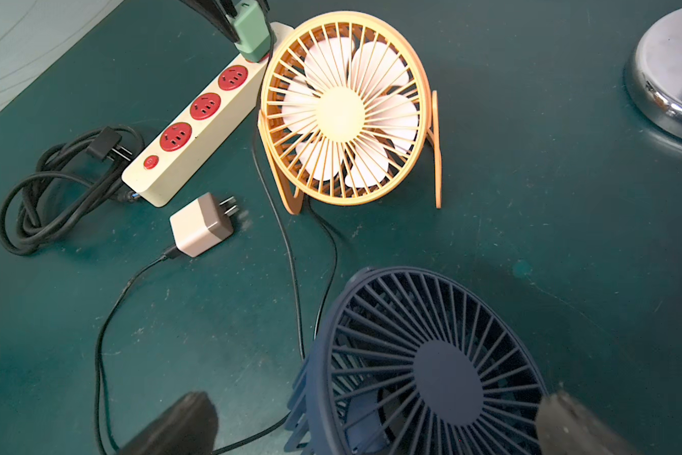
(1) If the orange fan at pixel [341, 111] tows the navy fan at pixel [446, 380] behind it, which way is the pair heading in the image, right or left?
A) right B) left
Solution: B
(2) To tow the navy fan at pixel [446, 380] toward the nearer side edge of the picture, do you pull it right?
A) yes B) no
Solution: A
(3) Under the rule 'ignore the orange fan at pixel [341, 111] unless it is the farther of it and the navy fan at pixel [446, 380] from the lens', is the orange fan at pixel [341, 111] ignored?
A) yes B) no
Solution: B
